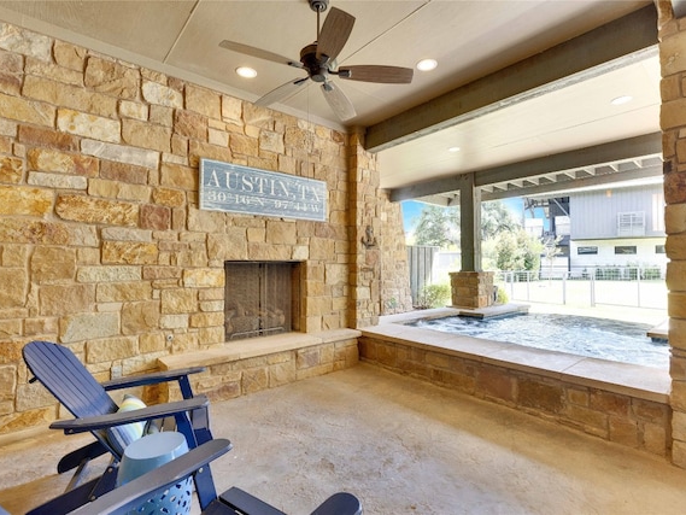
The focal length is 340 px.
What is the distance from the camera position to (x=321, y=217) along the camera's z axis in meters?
4.08

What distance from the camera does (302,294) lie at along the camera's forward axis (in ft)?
13.2

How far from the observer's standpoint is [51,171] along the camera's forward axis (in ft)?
8.40

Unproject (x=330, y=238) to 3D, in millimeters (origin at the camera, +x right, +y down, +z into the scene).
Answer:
(-144, -236, 4194)

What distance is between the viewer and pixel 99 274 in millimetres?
2734

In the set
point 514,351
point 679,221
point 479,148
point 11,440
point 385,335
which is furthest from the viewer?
point 479,148

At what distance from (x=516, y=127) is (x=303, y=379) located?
4.04 meters

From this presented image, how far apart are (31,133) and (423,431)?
3537 millimetres

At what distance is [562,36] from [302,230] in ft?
9.54

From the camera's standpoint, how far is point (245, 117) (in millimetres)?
3527

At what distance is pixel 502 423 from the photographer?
8.38ft

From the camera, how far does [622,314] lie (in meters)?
6.44

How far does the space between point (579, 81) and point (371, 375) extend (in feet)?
10.9

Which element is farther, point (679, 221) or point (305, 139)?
point (305, 139)

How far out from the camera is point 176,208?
3106 millimetres

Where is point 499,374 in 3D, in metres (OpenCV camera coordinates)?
(1.35, 1.00, 2.88)

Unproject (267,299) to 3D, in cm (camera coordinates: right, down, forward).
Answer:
(-87, 49, 398)

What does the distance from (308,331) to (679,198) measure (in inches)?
132

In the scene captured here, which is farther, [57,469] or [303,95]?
[303,95]

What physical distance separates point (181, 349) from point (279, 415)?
1092mm

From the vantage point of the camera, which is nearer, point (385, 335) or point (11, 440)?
point (11, 440)

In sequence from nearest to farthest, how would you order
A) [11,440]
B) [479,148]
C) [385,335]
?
[11,440], [385,335], [479,148]

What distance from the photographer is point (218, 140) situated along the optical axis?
3361mm
